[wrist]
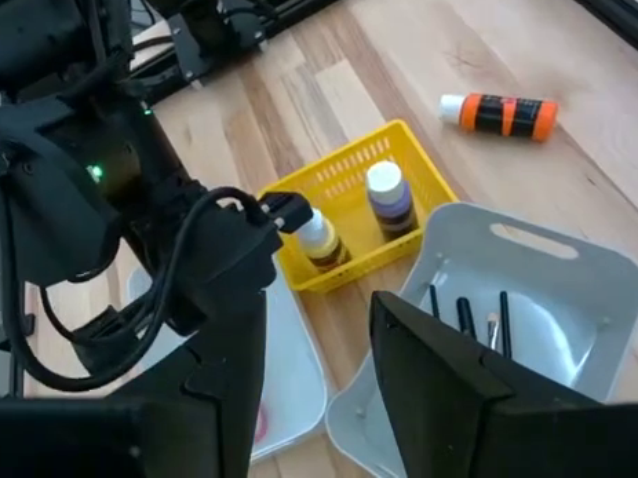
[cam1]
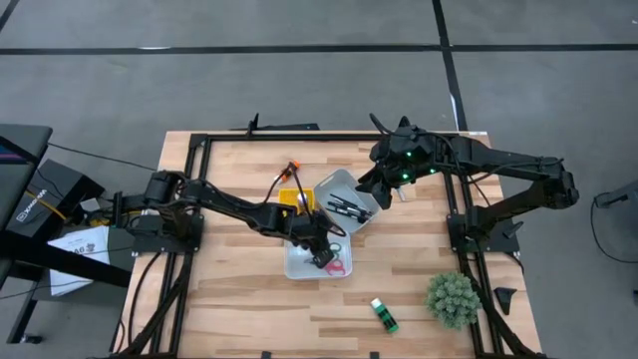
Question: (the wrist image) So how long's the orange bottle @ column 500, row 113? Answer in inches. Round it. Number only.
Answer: 4

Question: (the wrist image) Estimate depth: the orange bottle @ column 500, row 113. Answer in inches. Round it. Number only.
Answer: 16

